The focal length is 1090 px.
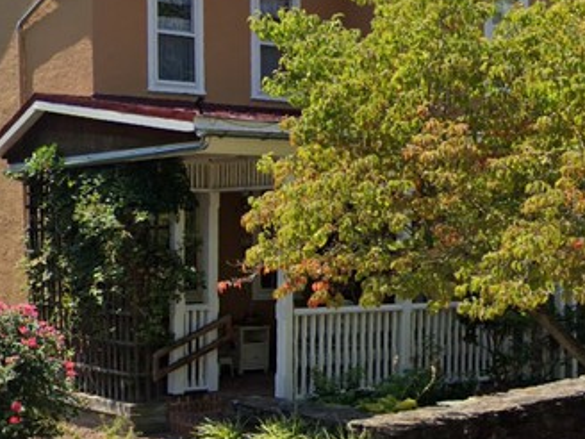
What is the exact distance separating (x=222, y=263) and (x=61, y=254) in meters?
3.02

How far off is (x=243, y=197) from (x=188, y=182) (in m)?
3.48

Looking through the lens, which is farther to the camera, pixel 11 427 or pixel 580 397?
pixel 580 397

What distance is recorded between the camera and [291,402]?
444 inches

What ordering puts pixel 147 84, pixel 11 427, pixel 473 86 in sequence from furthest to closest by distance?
1. pixel 147 84
2. pixel 473 86
3. pixel 11 427

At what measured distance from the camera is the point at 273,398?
1173 centimetres

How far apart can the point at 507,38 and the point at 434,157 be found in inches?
57.9

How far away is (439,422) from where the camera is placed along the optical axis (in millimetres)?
10190

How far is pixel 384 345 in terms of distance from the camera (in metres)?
13.0

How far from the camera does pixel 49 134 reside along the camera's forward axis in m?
14.1

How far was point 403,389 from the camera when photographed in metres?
11.9

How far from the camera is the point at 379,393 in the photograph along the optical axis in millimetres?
11988

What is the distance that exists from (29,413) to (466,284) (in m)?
3.37

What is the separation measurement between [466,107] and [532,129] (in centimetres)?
52

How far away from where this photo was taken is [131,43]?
15.1 m

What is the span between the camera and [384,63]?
28.1 ft

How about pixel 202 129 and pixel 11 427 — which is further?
pixel 202 129

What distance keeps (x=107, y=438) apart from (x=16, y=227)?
10526mm

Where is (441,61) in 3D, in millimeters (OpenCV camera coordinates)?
(1116, -1191, 8253)

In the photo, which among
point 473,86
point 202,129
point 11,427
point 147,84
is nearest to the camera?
point 11,427

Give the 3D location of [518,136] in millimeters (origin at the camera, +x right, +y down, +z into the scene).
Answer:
(1709, -633, 8384)

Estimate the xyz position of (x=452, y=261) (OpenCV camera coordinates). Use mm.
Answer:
(1185, 311, 8223)

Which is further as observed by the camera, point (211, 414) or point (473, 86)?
point (211, 414)
